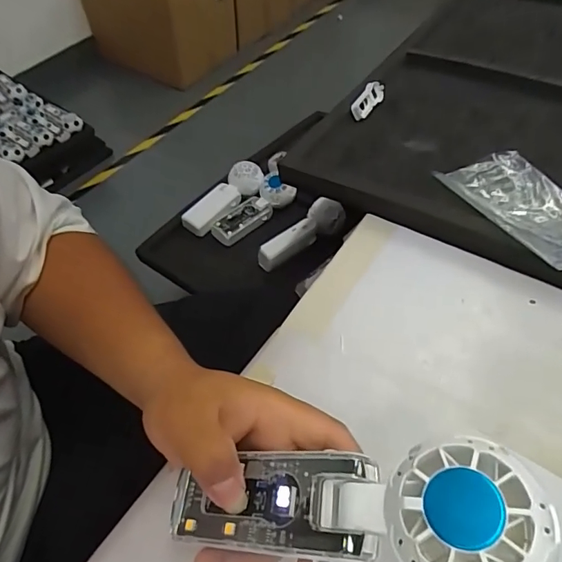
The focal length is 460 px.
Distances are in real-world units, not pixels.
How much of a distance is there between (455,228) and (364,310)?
110 mm

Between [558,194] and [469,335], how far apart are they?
18.9 cm

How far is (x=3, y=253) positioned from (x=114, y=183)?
1403 millimetres

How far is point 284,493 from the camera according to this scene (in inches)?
8.33

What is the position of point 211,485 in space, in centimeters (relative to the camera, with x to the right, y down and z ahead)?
(-3.3, 9.7, 21.7)

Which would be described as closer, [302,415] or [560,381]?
[302,415]

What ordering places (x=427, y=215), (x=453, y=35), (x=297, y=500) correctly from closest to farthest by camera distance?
1. (x=297, y=500)
2. (x=427, y=215)
3. (x=453, y=35)

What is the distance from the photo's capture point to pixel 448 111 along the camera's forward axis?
522 millimetres

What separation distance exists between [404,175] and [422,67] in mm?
229

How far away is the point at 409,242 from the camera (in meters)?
0.412

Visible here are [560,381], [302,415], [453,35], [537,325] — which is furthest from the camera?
[453,35]

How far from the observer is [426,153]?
47.6 cm

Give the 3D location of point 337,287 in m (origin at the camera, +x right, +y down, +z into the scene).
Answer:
(0.047, 0.005, 0.379)

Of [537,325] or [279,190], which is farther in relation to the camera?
[279,190]

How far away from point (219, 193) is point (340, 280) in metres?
0.476

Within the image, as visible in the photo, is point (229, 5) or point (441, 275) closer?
point (441, 275)

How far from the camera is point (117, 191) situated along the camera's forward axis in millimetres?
1636

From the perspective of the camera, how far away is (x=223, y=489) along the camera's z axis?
0.218 meters

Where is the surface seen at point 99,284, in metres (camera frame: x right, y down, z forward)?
(-0.142, 0.003, 0.359)

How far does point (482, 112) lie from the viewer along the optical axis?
0.511 m

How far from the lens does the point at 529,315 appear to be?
359 mm

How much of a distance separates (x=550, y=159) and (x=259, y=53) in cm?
193.0

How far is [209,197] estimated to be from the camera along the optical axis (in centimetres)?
80.1
